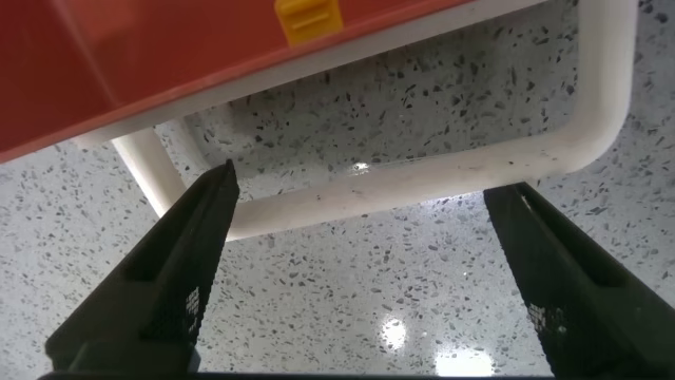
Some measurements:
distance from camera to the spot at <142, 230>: 178mm
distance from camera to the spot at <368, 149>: 143mm
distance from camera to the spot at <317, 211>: 115mm
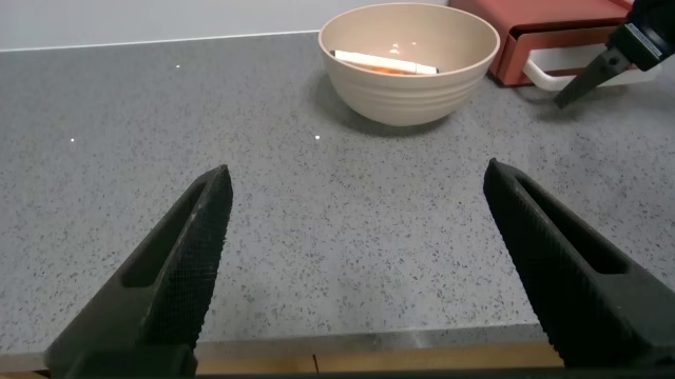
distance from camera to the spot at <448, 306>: 261mm
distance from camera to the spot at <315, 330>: 252mm
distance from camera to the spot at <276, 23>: 622mm
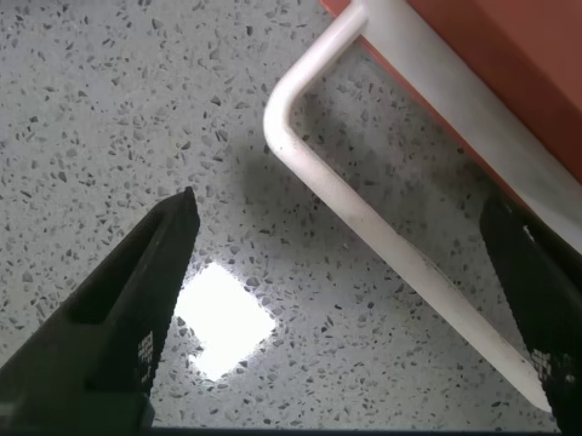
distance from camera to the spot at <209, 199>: 168mm
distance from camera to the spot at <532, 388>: 127mm
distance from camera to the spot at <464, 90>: 110mm
